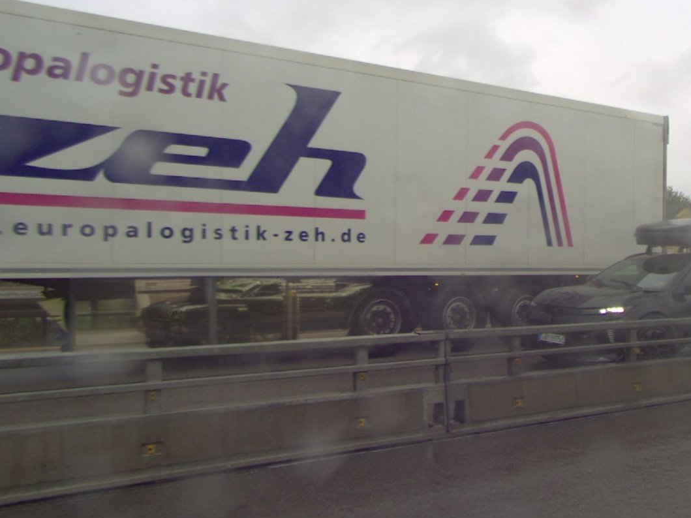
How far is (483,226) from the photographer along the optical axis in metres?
9.83

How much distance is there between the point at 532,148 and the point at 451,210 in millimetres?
1763

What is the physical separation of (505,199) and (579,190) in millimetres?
1707

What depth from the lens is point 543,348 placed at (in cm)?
568

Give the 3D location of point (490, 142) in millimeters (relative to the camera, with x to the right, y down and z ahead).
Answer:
(2258, -1744, 9752)

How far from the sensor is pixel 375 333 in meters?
5.18

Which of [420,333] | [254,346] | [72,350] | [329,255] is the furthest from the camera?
[329,255]

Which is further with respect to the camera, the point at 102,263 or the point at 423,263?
the point at 423,263

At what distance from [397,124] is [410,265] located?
1948mm

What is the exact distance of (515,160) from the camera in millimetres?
9979

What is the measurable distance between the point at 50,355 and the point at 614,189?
943 cm

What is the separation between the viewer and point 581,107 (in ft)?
34.5

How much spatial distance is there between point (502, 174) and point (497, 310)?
205 centimetres

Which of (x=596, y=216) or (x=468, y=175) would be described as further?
(x=596, y=216)

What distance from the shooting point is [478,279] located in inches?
391

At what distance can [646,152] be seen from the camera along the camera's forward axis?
439 inches

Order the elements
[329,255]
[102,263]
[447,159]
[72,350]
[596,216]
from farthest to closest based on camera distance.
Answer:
[596,216] > [447,159] > [329,255] > [102,263] > [72,350]

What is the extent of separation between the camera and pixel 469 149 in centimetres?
965

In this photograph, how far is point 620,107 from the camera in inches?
428

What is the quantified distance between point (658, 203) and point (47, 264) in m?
9.79

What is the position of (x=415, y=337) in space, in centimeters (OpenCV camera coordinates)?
(58, 62, 524)

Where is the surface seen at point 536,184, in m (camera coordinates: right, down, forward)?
(3.07, -1.16, 10.03)

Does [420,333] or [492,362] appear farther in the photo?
[492,362]
